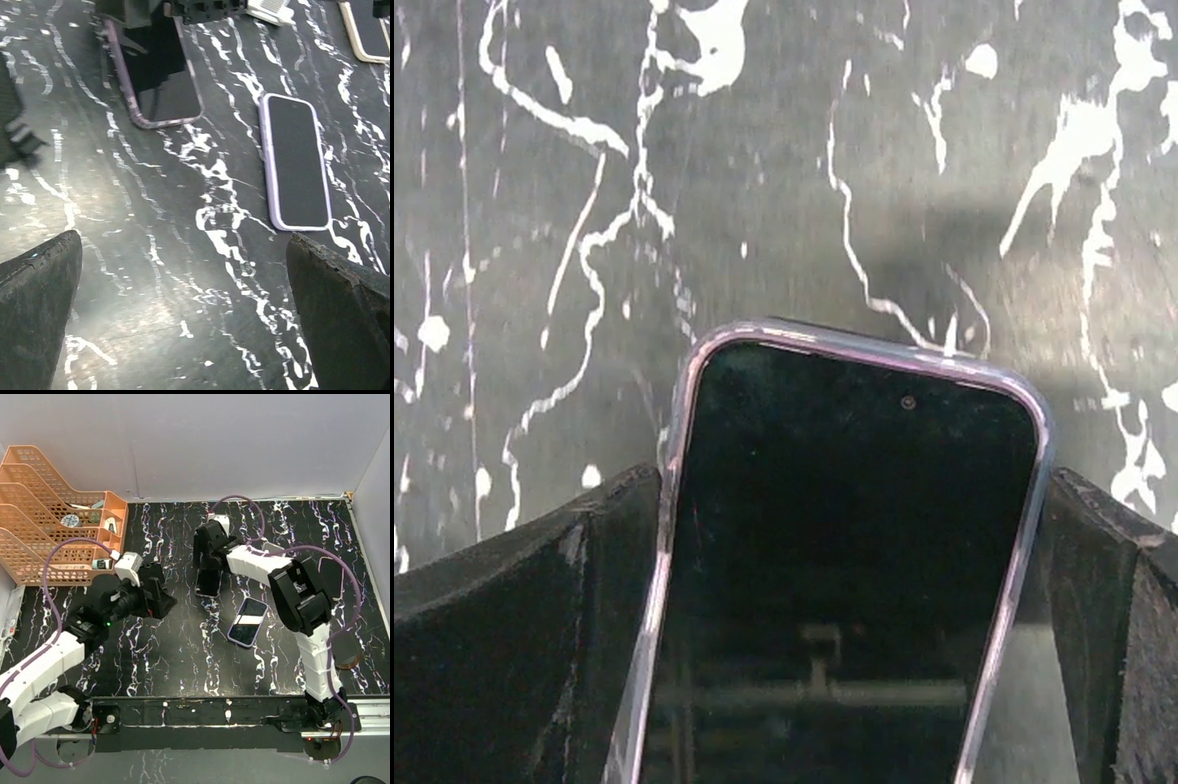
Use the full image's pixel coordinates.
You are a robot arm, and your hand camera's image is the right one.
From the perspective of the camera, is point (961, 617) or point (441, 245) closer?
point (961, 617)

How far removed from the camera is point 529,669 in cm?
9.7

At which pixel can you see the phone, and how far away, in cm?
(847, 539), 14.3 cm

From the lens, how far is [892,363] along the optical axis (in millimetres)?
138

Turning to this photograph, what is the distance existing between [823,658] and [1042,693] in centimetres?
5.4

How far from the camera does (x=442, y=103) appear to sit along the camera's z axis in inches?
6.60

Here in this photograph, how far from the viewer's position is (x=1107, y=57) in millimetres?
138

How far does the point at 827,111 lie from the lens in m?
0.15

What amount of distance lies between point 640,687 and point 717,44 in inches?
5.38

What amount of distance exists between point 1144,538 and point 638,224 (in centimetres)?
12.1

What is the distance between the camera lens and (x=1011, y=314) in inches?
5.82

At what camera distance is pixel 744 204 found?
6.17 inches

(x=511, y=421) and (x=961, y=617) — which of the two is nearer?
(x=961, y=617)

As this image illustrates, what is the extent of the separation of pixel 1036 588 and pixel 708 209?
112 mm

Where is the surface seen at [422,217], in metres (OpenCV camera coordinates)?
(-0.081, -0.039, 0.172)

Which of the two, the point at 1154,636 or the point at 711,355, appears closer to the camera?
the point at 1154,636

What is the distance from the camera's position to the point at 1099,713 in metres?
0.10

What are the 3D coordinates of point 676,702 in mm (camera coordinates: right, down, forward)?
(-22, 65, 151)
